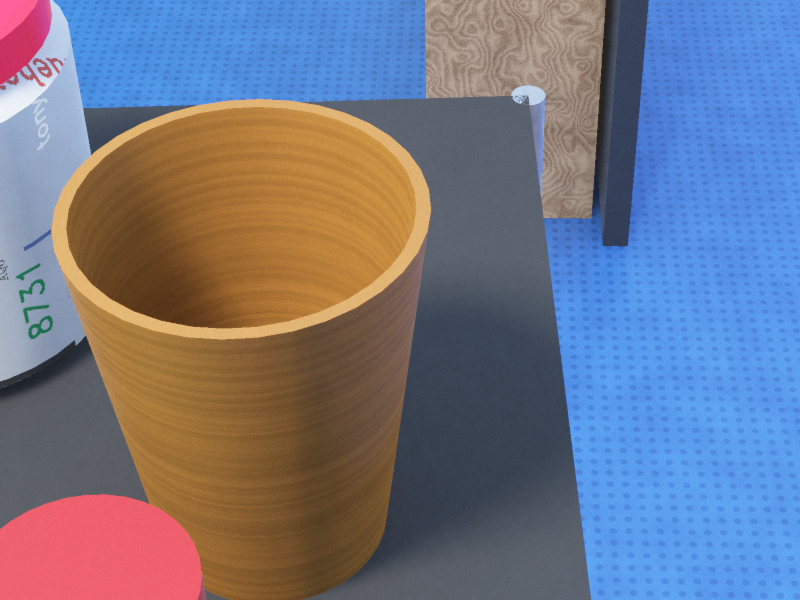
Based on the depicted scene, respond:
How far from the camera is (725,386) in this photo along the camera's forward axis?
2.353 m

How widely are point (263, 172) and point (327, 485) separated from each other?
7.4 centimetres

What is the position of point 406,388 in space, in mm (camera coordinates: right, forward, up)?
(2, 457, -23)

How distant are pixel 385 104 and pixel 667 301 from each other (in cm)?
197.0

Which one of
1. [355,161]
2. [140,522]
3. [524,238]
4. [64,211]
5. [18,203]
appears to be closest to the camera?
[140,522]

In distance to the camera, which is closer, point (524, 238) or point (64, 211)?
point (64, 211)

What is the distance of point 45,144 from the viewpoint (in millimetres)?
422

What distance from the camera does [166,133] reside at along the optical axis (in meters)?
0.386

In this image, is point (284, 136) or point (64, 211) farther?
point (284, 136)

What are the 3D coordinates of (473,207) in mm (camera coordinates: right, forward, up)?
(22, 512, 27)

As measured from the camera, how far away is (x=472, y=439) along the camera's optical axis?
0.443 metres

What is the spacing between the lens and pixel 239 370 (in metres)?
0.340

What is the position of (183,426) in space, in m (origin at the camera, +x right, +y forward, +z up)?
(-0.044, 0.357, -0.026)

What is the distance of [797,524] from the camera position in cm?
217.1

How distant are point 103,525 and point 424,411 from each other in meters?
0.231

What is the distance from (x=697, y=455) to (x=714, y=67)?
88.9cm

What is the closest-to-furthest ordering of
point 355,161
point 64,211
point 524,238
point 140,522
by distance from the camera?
point 140,522 < point 64,211 < point 355,161 < point 524,238

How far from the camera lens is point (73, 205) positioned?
366 mm

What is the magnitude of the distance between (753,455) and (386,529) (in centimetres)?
190.0

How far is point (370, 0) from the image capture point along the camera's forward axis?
308.8 cm

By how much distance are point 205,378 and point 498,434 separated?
12.1cm

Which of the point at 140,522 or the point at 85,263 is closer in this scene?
the point at 140,522

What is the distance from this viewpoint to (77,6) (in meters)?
3.095
